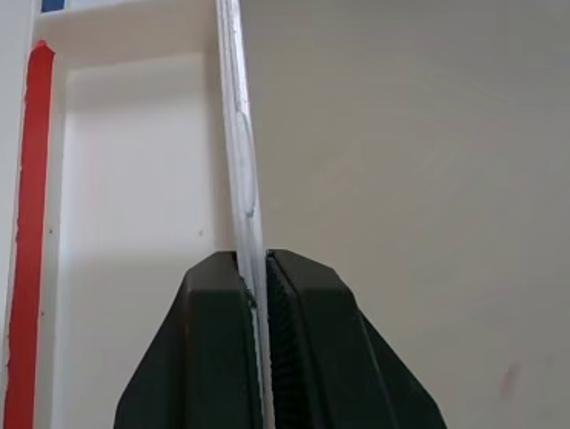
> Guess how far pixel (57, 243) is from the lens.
12.3 cm
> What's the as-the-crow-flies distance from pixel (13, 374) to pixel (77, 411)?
1.3 cm
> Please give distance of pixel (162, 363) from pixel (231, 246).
4.6 cm
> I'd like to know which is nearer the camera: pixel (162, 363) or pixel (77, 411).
pixel (162, 363)
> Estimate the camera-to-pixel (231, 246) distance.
11.3 cm
